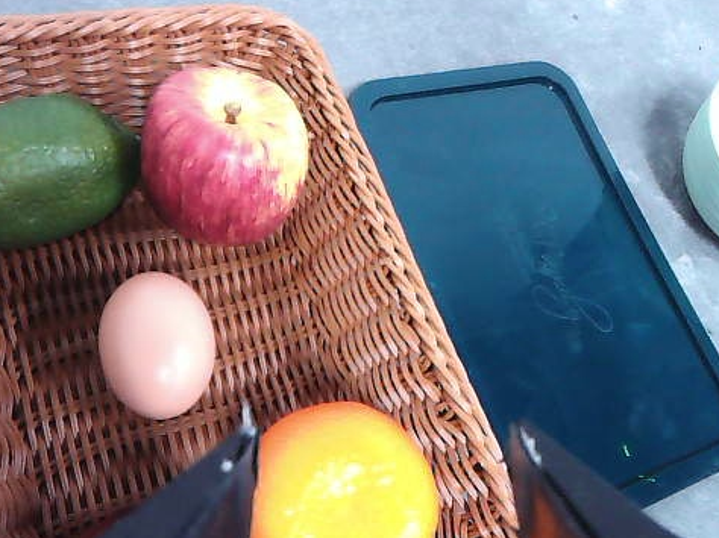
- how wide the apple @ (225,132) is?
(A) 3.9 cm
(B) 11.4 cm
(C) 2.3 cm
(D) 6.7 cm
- (D)
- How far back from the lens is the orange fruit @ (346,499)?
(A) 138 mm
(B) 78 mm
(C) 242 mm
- (C)
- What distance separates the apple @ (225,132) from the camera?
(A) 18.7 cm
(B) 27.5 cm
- (B)
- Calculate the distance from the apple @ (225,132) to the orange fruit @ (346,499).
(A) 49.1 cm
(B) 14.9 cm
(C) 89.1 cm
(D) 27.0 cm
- (B)
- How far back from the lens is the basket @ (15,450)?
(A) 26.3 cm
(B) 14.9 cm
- (A)
